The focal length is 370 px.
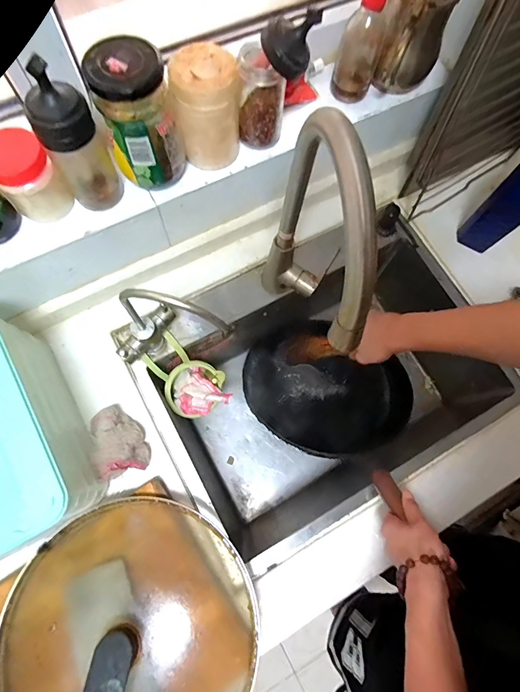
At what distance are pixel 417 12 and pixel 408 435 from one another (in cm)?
65.6

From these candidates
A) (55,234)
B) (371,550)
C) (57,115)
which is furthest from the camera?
(371,550)

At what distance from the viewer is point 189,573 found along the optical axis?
0.503 m

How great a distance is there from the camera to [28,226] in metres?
0.510

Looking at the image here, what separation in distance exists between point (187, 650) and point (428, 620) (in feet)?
0.941

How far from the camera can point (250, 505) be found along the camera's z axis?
0.774 m

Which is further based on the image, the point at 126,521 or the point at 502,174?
the point at 502,174

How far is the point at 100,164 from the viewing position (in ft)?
1.615

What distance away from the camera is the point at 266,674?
1.190m

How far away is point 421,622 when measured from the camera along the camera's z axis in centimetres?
38.1

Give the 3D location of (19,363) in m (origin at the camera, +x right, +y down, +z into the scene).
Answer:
(-0.304, 0.023, 0.470)

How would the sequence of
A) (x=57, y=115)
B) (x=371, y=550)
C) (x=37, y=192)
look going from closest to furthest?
(x=57, y=115)
(x=37, y=192)
(x=371, y=550)

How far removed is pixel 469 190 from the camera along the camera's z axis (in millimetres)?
722

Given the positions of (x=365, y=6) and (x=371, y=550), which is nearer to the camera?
(x=365, y=6)

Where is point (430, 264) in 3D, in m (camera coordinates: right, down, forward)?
(0.328, -0.157, 0.715)

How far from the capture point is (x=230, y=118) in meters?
0.476

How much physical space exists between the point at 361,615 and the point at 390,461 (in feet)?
0.950

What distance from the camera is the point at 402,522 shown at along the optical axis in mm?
512

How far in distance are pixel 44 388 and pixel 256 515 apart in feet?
1.593

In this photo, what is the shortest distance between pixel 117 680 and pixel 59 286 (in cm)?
51.4

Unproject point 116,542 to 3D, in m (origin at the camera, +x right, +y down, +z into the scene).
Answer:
(-0.202, 0.276, 0.523)

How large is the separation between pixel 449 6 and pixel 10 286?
0.705 m
